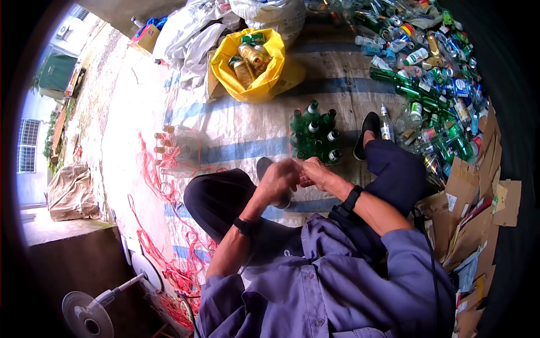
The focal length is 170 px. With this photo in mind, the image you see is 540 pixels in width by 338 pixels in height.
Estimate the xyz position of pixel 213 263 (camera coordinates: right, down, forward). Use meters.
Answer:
(-0.154, 0.214, 0.330)

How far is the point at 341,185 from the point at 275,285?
10.49 inches

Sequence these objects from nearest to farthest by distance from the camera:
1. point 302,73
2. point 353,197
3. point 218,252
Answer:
point 218,252, point 353,197, point 302,73

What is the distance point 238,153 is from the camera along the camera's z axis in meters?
0.862

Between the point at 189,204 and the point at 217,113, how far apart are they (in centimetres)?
65.3

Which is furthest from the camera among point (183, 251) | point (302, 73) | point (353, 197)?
point (183, 251)

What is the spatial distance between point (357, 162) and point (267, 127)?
1.557ft

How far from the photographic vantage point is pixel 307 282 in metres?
0.245

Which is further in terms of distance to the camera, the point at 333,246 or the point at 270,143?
the point at 270,143

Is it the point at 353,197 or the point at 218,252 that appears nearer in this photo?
the point at 218,252

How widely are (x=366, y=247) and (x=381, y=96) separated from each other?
0.786 metres

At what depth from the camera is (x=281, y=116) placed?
2.738 feet

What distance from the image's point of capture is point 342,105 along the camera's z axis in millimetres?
802

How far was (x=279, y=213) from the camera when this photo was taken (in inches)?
32.38

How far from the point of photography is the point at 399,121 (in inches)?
26.25

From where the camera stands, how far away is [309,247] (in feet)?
1.287

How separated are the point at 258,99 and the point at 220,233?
1.729ft

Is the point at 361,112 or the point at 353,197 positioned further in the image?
the point at 361,112

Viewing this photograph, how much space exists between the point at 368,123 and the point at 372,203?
54.1 centimetres

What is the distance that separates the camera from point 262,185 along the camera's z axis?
0.400 meters

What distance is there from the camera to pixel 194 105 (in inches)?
35.76

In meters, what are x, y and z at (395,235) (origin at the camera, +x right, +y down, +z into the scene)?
(0.223, 0.130, 0.270)

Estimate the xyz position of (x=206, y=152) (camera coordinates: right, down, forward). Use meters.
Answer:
(-0.408, -0.088, 0.874)
